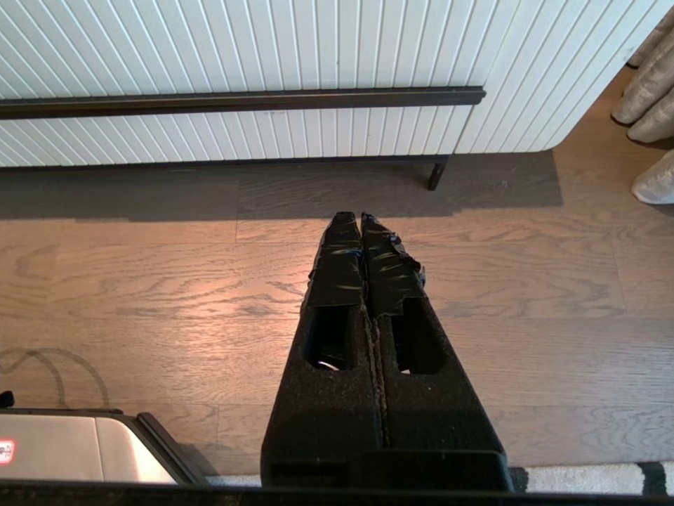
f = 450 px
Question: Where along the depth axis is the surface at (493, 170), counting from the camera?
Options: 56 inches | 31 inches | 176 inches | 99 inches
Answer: 31 inches

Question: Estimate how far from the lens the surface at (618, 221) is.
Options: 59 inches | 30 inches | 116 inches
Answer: 30 inches

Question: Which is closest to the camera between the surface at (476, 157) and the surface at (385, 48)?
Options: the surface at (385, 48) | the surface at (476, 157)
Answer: the surface at (385, 48)

